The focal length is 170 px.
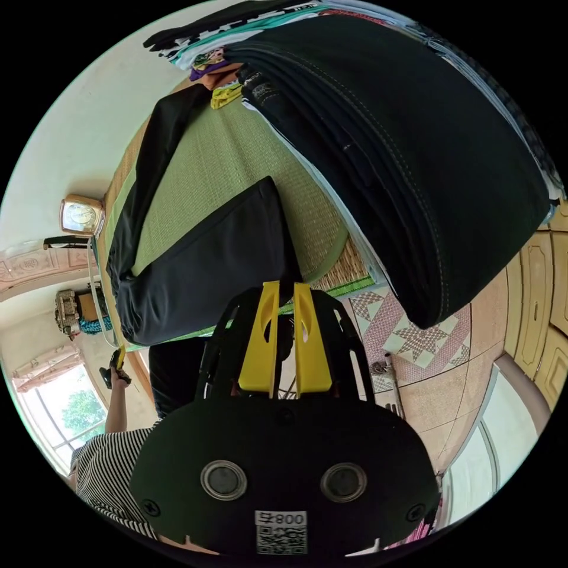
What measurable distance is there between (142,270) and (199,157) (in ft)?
1.307

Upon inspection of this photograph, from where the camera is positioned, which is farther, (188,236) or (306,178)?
(188,236)

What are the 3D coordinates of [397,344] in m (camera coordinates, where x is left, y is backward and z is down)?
(-0.617, -0.784, 0.311)

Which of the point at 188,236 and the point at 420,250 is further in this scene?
the point at 188,236

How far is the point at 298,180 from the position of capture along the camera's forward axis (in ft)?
0.775

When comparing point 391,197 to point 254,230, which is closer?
point 391,197

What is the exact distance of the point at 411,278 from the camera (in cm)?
10.9

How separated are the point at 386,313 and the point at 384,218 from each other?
81.6 cm

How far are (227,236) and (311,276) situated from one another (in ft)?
0.551

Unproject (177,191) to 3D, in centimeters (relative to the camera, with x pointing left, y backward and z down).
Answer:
(29.5, -34.2, -26.1)

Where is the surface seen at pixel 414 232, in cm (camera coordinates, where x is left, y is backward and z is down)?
(-8.2, -8.5, -3.7)

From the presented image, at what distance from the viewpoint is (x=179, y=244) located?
347 millimetres

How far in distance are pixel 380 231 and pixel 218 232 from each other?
10.98 inches

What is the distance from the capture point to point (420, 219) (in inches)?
3.03

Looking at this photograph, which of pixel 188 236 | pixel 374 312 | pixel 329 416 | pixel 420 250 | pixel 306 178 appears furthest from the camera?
pixel 374 312

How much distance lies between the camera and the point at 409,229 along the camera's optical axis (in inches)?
3.46

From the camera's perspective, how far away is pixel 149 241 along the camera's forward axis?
1.396 ft

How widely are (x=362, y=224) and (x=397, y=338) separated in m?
0.908

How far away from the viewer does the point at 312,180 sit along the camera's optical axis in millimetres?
229

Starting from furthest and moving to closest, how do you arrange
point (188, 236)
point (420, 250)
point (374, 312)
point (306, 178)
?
point (374, 312) → point (188, 236) → point (306, 178) → point (420, 250)

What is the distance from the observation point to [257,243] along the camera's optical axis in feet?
0.859

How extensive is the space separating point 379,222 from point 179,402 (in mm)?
745

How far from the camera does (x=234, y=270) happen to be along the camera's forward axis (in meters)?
0.287
